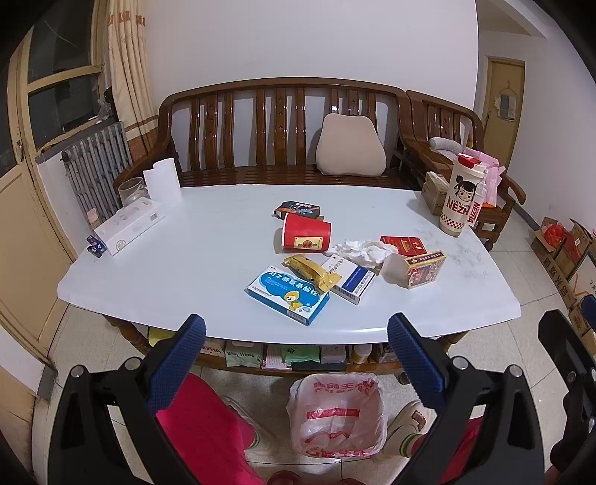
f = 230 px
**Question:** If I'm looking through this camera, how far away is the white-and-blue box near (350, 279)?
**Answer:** 35.3 centimeters.

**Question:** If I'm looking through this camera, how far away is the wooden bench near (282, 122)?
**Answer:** 126.9 centimeters.

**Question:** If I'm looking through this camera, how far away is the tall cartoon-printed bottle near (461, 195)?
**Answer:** 39.7 centimeters.

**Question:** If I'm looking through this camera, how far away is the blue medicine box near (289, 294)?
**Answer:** 33.1 centimeters.

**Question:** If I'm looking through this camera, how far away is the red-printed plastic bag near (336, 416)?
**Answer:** 58.8 centimeters.

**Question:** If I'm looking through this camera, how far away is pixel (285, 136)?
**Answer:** 130.1 centimeters.

